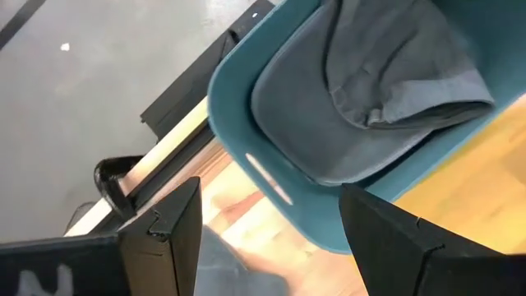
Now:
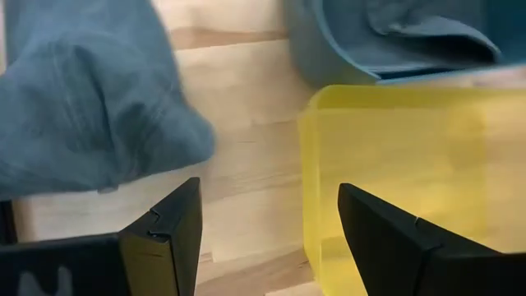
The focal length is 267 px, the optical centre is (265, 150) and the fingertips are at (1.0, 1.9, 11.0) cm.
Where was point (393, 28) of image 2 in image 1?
[371, 122]
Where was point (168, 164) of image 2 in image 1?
out of view
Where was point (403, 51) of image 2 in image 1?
[395, 130]
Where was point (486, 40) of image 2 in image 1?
[470, 97]
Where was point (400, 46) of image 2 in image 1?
[390, 127]
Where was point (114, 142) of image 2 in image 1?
out of view
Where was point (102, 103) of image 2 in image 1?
out of view
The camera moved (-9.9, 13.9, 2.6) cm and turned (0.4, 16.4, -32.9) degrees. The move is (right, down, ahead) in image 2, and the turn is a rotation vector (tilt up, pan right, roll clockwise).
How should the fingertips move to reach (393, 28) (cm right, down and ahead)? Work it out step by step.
Same point in image 1: (371, 122)
Lens distortion: small
Corrected for the turn = (371, 122) rotated by (-0.4, -16.4, 32.9) degrees = (291, 163)
Parallax in y = 163 − 28 = 135 px
Pixels from centre = 163 − 150 = 13 px
Depth = (focal length × move down − pixels from centre × move ahead) / parallax = (267 × 13.9 − 13 × 2.6) / 135 = (3711.3 − 33.8) / 135 = 3677.5 / 135 = 27.2 cm
Right of the camera ≈ 13.3 cm
Down from the camera ≈ -12.6 cm
Offset = (right, down, depth) − fingertips = (13.3, -12.6, 27.2) − (1.0, 1.9, 11.0) = (12.3, -14.5, 16.2) cm
Between the fingers? no
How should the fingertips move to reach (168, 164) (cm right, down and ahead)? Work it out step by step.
Same point in image 1: out of view, so can't triangulate
Estimated depth ≈ 23.6 cm
Right of the camera = (x − centre x) × depth / focal length = (168 − 265) × 23.6 / 267 = -8.6 cm
Down from the camera = (y − centre y) × depth / focal length = (164 − 150) × 23.6 / 267 = 1.2 cm
Offset = (right, down, depth) − fingertips = (-8.6, 1.2, 23.6) − (1.0, 1.9, 11.0) = (-9.6, -0.7, 12.6) cm
Between the fingers? no
